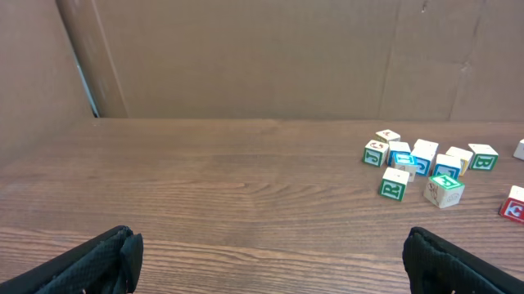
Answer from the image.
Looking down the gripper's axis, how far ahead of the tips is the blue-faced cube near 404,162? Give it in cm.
About 26 centimeters.
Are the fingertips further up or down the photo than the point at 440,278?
The fingertips are further up in the photo.
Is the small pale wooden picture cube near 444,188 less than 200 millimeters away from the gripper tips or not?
no
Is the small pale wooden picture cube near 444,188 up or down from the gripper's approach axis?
Move the gripper down.
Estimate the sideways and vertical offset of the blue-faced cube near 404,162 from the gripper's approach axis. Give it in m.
Shift 0.21 meters to the right and 0.12 meters down.
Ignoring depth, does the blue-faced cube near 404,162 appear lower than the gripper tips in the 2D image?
No.
